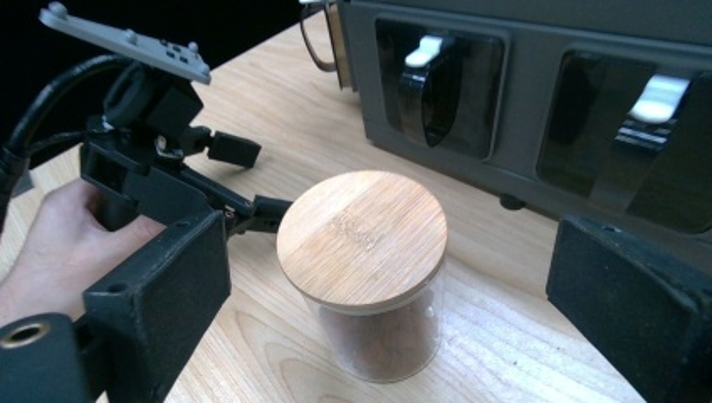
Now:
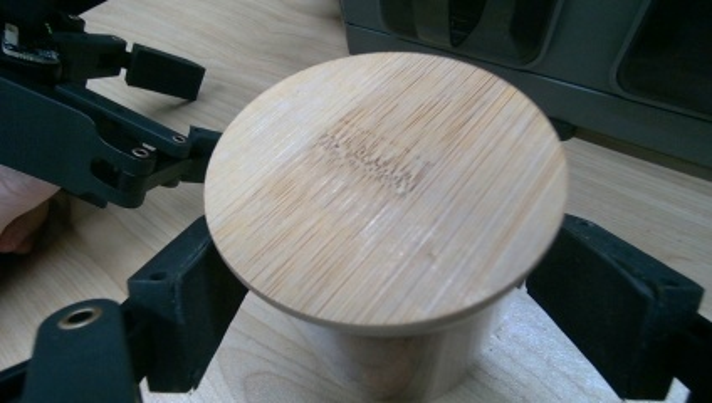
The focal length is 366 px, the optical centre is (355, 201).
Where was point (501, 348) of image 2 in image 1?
[450, 352]
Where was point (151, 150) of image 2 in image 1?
[233, 211]
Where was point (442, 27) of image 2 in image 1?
[421, 134]
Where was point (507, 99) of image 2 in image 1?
[428, 203]
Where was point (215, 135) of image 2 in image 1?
[272, 202]
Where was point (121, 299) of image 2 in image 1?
hidden
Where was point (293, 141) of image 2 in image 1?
[320, 219]
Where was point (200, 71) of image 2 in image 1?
[258, 148]
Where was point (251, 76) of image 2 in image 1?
[293, 150]
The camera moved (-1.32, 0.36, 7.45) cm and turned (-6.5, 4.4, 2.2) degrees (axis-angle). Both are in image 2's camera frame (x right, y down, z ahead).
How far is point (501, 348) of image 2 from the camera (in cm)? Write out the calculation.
Same point in image 1: (450, 352)
Lens distortion: small
Corrected for the turn = (450, 352) rotated by (6.5, -4.4, -2.2) degrees = (422, 300)
Parallax in x = 422 − 501 = -79 px
Pixels from centre = 422 − 355 = 67 px
Depth = (focal length × move right − pixels from centre × move ahead) / parallax = (366 × (-1.32) − 67 × 7.45) / (-79) = (-483.12 − 499.15) / (-79) = -982.27 / (-79) = 12.4 cm
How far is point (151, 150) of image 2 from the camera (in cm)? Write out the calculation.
Same point in image 1: (233, 211)
Lens distortion: small
Corrected for the turn = (233, 211) rotated by (6.5, -4.4, -2.2) degrees = (200, 174)
Parallax in x = 200 − 151 = 49 px
Pixels from centre = 200 − 355 = -155 px
Depth = (focal length × move right − pixels from centre × move ahead) / parallax = (366 × (-1.32) − (-155) × 7.45) / 49 = (-483.12 − (-1154.75)) / 49 = 671.63 / 49 = 13.7 cm
